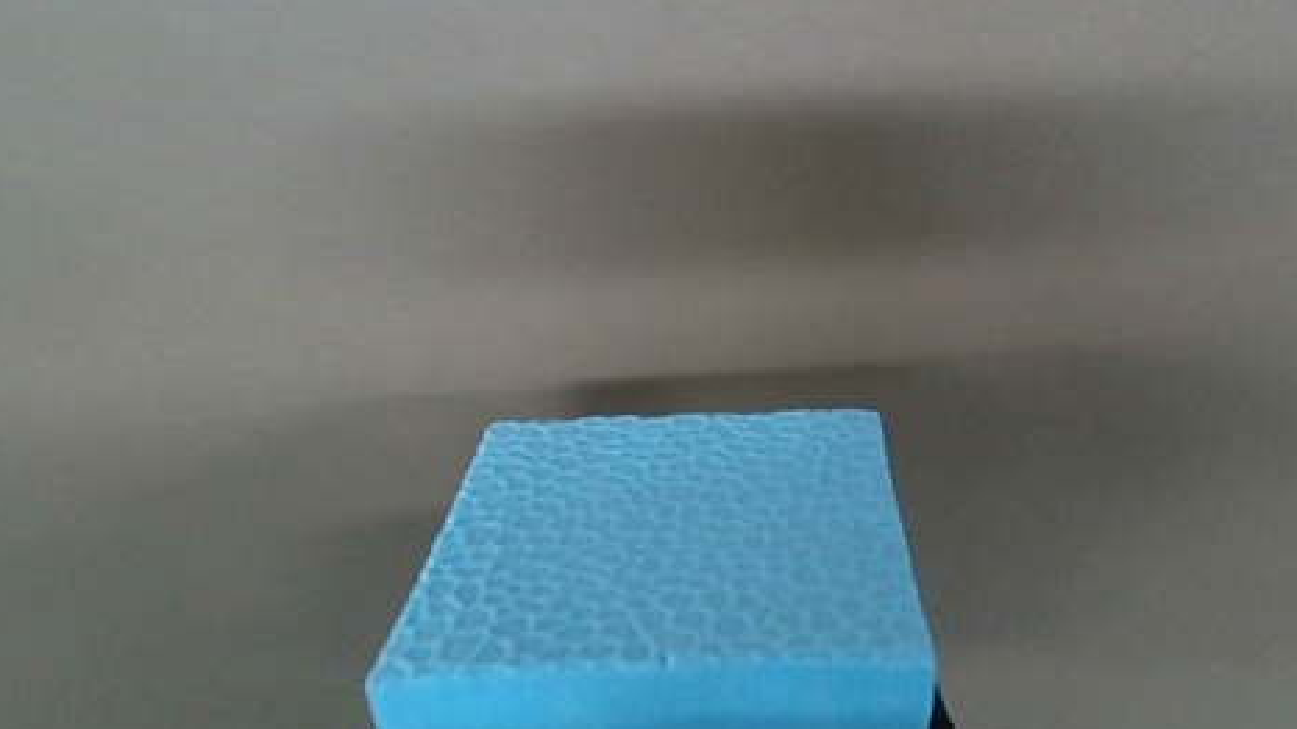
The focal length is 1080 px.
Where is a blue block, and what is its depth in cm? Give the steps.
Location: (652, 680)
Edges: (374, 667), (933, 667)
Span in pixels = 933 - 374 = 559 px
True span: about 5.8 cm
Depth = focal length * true span / span in pixels = 1080 * 5.8 / 559 = 11.2 cm
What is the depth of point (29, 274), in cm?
19.2
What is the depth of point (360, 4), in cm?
18.3
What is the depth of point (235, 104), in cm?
18.6
